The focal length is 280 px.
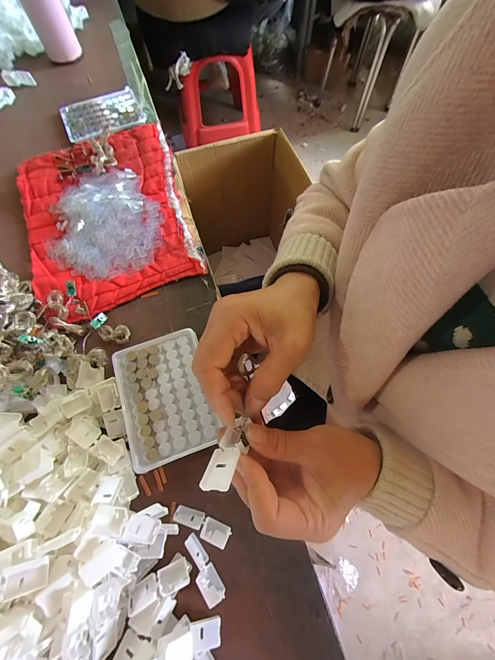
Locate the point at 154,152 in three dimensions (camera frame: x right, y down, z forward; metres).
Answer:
(-0.149, -0.286, 0.446)

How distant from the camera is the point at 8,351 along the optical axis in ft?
0.930

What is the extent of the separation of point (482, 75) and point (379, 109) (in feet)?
6.106

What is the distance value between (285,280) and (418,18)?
164.0cm

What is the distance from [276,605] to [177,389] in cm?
21.6

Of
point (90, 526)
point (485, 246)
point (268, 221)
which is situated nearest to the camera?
point (485, 246)

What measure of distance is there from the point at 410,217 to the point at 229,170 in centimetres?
81.2

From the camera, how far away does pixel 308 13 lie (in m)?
1.501

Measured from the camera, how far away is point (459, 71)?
0.500 ft

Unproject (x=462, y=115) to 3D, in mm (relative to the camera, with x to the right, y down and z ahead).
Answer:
(124, -124, 160)

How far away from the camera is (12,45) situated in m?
0.560

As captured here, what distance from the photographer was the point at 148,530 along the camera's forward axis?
242 millimetres

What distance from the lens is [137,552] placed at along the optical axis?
251mm

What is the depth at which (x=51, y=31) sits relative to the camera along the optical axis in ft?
1.654

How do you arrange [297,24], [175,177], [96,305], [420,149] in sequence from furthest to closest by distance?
[297,24] → [175,177] → [96,305] → [420,149]

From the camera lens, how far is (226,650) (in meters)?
0.239

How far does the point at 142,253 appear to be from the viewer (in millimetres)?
379

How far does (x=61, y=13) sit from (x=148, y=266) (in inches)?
21.57

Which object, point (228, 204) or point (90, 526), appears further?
point (228, 204)

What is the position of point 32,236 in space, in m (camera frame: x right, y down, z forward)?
(-0.303, -0.132, 0.392)

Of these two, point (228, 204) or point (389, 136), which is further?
point (228, 204)

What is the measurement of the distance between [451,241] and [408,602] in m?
1.124

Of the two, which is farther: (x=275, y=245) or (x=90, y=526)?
(x=275, y=245)
